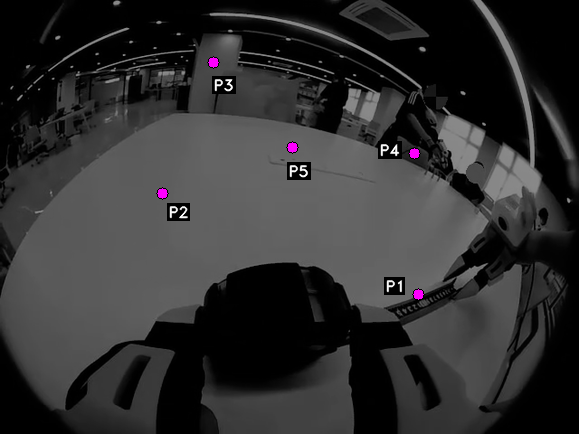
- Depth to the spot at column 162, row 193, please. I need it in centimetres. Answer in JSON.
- {"estimate_cm": 24.2}
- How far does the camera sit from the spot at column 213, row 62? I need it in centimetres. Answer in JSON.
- {"estimate_cm": 295.9}
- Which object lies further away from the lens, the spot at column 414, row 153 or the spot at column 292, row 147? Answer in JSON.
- {"estimate": "spot at column 414, row 153"}
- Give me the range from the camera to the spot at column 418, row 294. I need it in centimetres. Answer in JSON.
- {"estimate_cm": 20.0}
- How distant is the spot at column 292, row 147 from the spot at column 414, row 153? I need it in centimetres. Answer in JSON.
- {"estimate_cm": 114.4}
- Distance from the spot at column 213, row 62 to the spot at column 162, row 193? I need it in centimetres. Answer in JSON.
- {"estimate_cm": 463.6}
